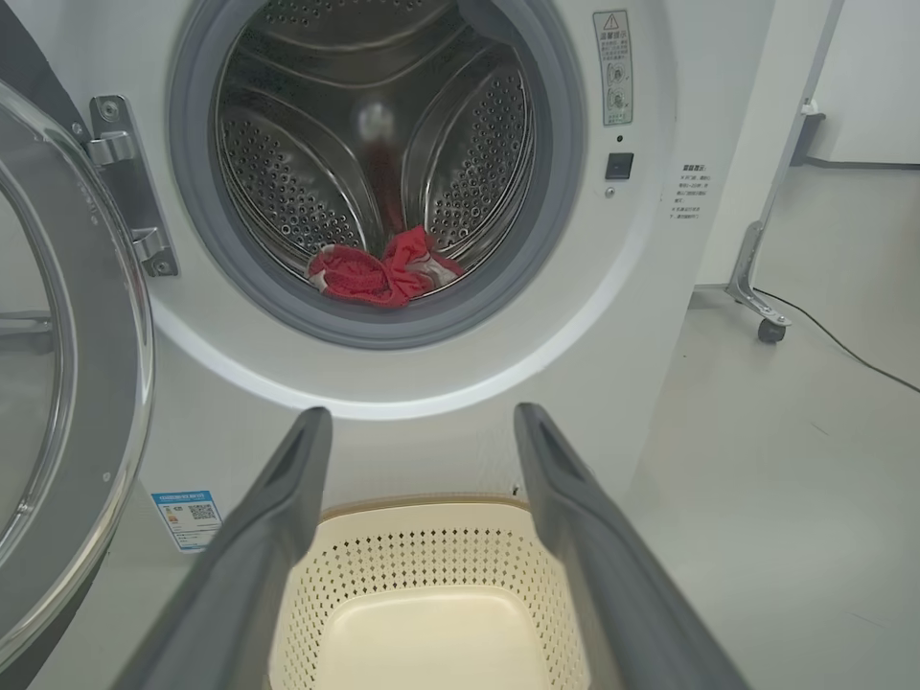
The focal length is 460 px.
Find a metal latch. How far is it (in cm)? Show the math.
Location: (114, 149)
Endpoints: (97, 96), (152, 276)
Apparent span = sqrt((152 - 97)**2 + (276 - 96)**2) = 188 px
True span ~ 13.3 cm
Depth = focal length * true span / apparent span = 460 * 13.3 / 188 = 32.5 cm
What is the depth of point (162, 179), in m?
0.34
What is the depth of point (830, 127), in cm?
216.6
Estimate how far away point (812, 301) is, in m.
1.13
